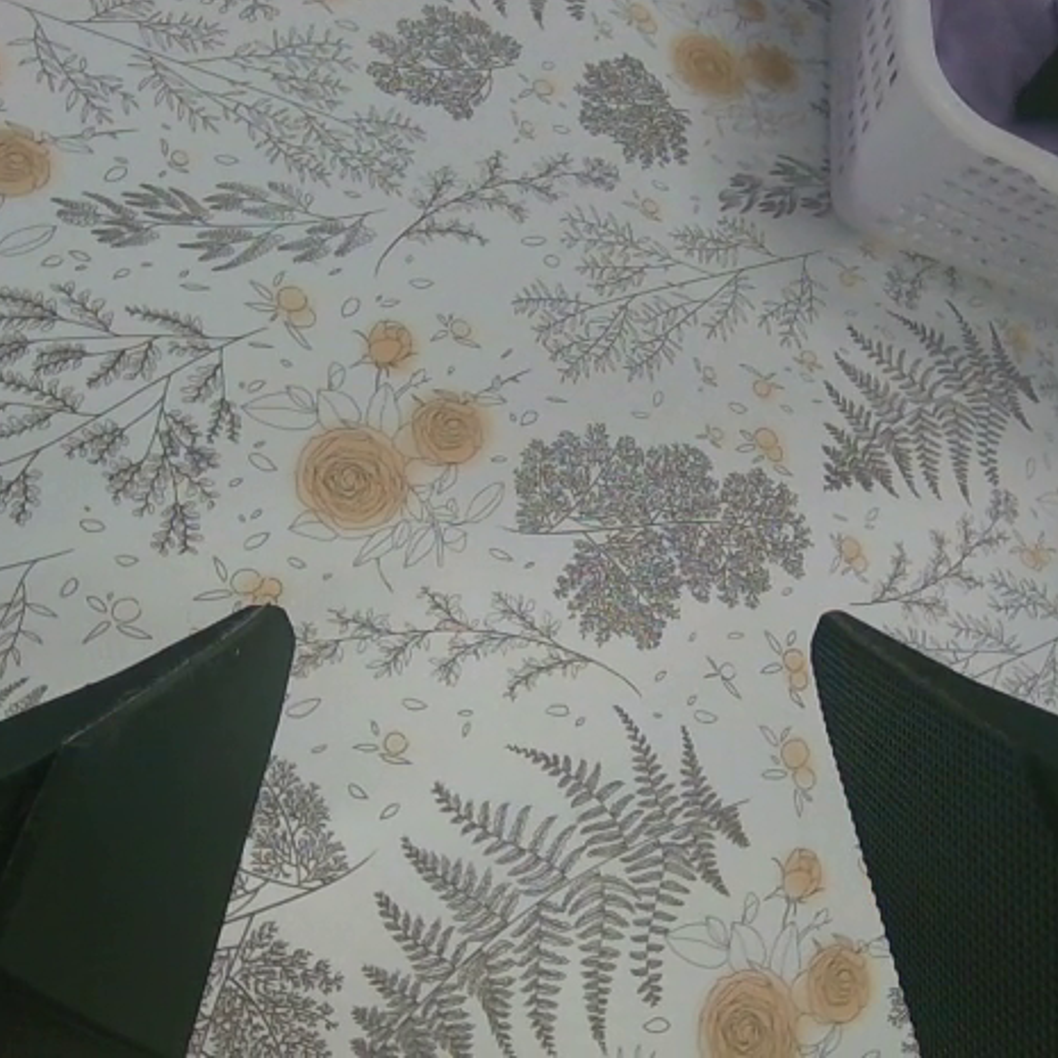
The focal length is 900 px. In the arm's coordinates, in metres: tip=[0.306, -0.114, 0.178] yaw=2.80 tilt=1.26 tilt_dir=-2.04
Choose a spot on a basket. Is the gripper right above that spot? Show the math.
Basket: at (931, 180)
Spot straight below the gripper: (364, 736)
Offset right in the picture ≈ 0.201 m
Offset up in the picture ≈ 0.228 m
Picture right, in the arm's axes = (cos(yaw), sin(yaw)) = (cos(2.80), sin(2.80)) = (-0.942, 0.335)
Picture up, in the arm's axes = (-sin(yaw), cos(yaw)) = (-0.335, -0.942)
Move = offset right * picture right + offset up * picture up = 0.201 * (-0.942, 0.335) + 0.228 * (-0.335, -0.942) = (-0.266, -0.147) m
Target = tip + move = (0.306, -0.114) + (-0.266, -0.147) = (0.040, -0.261) m
Distance to move = sqrt((-0.266)^2 + (-0.147)^2) = 0.304 m
Lined up (within 0.02 m)? 0.304 >= 0.02, so no
